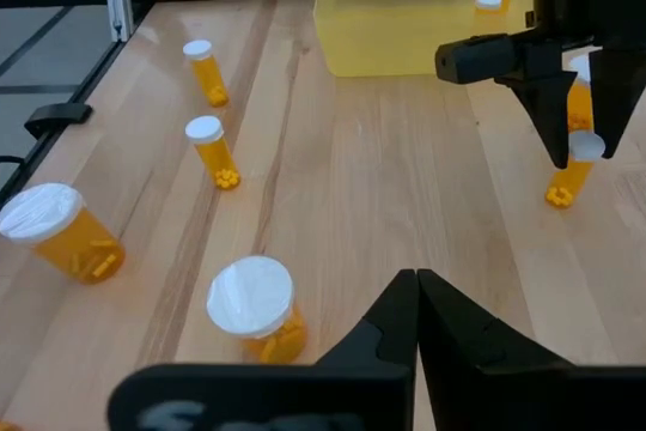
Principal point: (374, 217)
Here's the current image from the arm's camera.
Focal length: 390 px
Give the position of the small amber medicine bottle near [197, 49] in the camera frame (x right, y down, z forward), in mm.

[-169, -157, 363]

